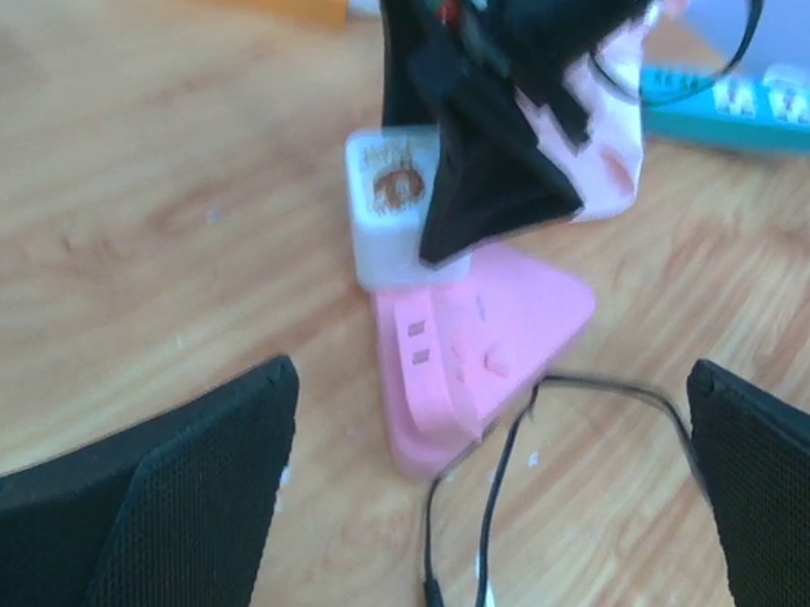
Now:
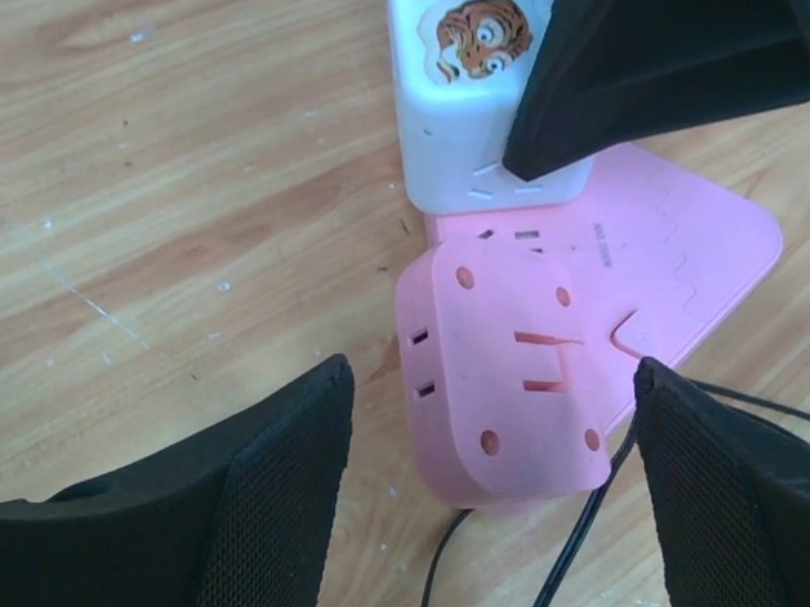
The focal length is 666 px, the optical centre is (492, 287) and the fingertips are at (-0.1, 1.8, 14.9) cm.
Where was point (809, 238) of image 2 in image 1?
[658, 300]
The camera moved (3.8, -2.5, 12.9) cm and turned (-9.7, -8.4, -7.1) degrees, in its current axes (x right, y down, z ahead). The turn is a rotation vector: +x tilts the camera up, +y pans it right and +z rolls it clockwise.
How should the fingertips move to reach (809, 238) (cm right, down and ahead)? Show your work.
Match in image 1: (658, 300)
Lens distortion: small
With the camera's turn undone = (658, 300) rotated by (9.7, 8.4, 7.1) degrees = (772, 213)
Parallax in x = 772 - 809 = -37 px
Pixels from centre = 772 - 492 = 280 px
Depth = (focal length * move right - pixels from centre * move ahead) / parallax = (666 * 3.8 - 280 * 12.9) / (-37) = (2530.8 - 3612) / (-37) = -1081.2 / (-37) = 29.2 cm
Right of the camera = (x - centre x) * depth / focal length = (809 - 492) * 29.2 / 666 = 13.9 cm
Down from the camera = (y - centre y) * depth / focal length = (238 - 287) * 29.2 / 666 = -2.1 cm
From the fingertips = (right, down, depth) - fingertips = (13.9, -2.1, 29.2) - (-0.1, 1.8, 14.9) = (14.0, -3.9, 14.3) cm
Between the fingers? no
